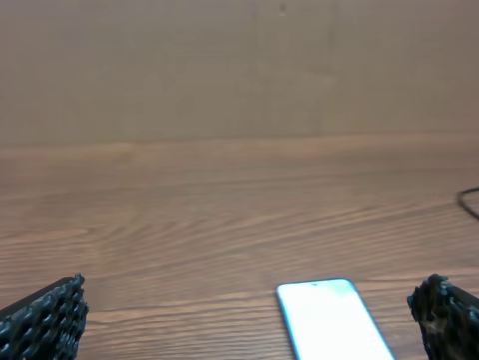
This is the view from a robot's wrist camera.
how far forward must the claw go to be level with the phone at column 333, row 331 117 millimetres in the pointing direction.
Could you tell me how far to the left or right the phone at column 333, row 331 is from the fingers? 79 millimetres to the right to line up with the phone at column 333, row 331.
